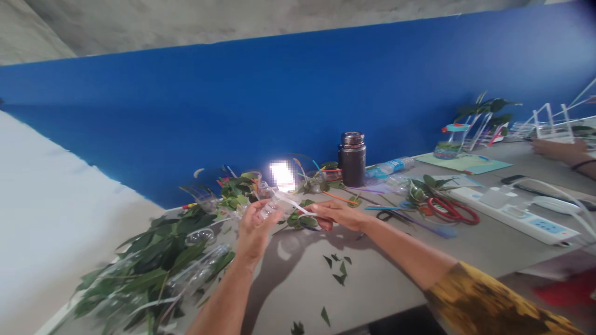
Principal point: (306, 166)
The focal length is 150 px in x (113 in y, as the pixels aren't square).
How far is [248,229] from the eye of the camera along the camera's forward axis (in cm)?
27.2

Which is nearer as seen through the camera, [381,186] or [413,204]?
[413,204]

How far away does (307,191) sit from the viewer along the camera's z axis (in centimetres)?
57.9

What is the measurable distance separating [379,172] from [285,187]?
0.39 m

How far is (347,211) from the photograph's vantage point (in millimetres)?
299

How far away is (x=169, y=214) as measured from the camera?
54.7 centimetres

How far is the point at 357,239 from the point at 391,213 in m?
0.14

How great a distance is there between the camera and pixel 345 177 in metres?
0.56

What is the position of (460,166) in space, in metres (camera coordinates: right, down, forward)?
(0.617, 0.002, 0.589)

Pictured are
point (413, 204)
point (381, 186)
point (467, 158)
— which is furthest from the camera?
point (467, 158)

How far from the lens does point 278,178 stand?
1.794ft

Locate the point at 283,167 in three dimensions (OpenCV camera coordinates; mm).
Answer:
(-85, 3, 548)

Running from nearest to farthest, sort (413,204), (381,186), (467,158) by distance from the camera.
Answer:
(413,204) → (381,186) → (467,158)

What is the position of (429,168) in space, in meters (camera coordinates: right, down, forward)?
(0.511, 0.010, 0.610)

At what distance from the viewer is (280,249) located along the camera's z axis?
14.66 inches

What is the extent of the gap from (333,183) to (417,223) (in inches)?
12.03

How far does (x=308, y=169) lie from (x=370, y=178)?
257 mm

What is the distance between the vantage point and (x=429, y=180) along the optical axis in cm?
49.7

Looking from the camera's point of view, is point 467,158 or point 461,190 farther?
point 467,158

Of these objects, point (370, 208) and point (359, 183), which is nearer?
point (370, 208)

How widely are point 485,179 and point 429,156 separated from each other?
0.764ft

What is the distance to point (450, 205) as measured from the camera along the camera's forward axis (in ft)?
1.33

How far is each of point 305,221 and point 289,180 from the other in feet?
0.67
